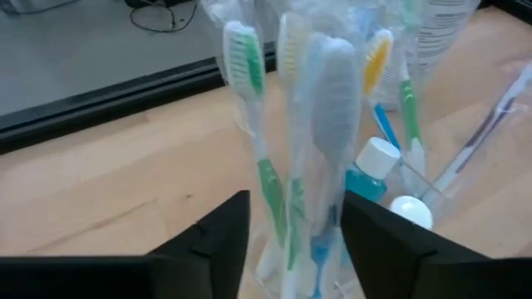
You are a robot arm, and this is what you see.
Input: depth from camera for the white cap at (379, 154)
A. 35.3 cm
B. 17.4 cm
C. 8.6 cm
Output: B
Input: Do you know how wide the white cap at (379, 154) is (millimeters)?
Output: 21 mm
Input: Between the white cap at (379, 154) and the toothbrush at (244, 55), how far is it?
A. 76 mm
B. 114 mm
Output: B
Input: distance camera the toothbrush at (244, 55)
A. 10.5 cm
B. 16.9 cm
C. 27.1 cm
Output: A
